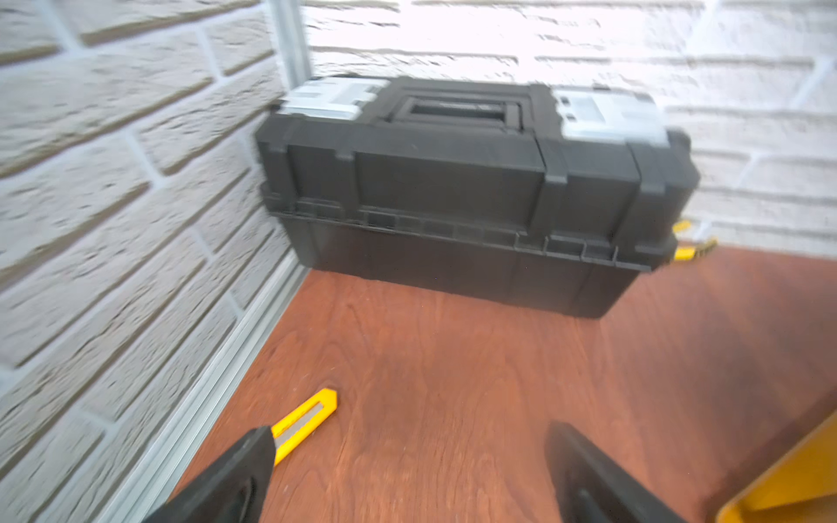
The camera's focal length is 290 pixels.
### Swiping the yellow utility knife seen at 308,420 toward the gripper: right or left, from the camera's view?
right

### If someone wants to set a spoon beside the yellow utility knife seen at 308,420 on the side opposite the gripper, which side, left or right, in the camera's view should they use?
left

